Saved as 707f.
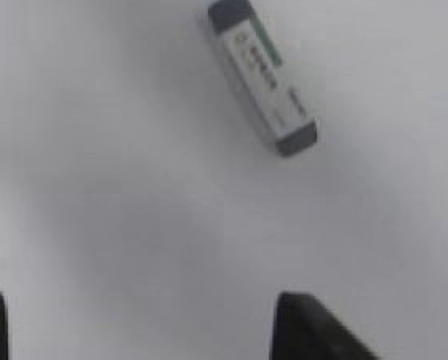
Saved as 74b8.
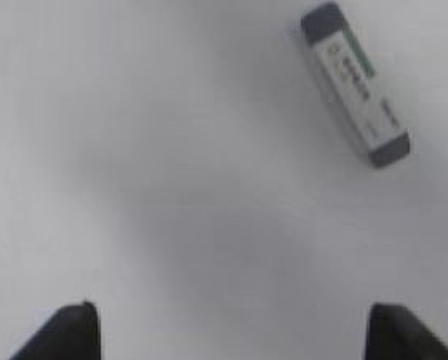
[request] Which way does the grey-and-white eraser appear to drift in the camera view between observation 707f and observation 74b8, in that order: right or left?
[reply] right
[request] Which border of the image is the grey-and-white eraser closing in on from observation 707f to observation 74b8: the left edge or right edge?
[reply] right edge
